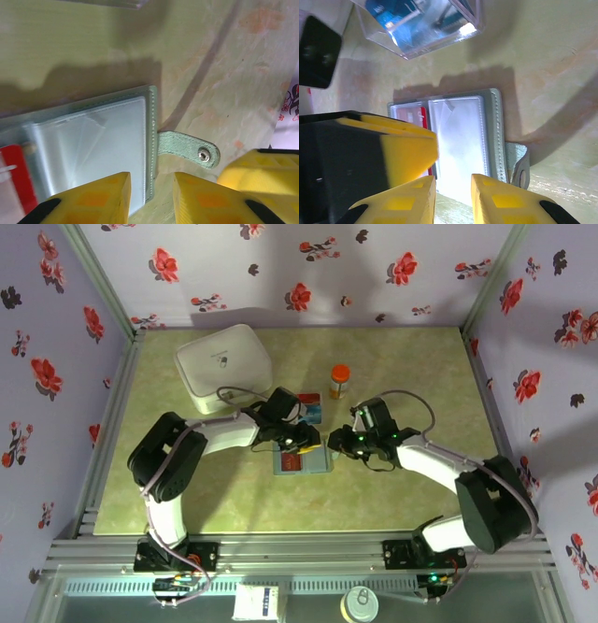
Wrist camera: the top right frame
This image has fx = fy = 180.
Work out how far left or right the slate grey-blue soft card holder located at column 462, row 135 is from the claw. Answer in a sentence.
Measured left/right from the fingertips, the slate grey-blue soft card holder located at column 462, row 135 sits 9 mm to the right.

How far away does the slate grey-blue soft card holder located at column 462, row 135 sit from the point where this was shot? Answer in a sentence.
The depth of the slate grey-blue soft card holder located at column 462, row 135 is 158 mm.

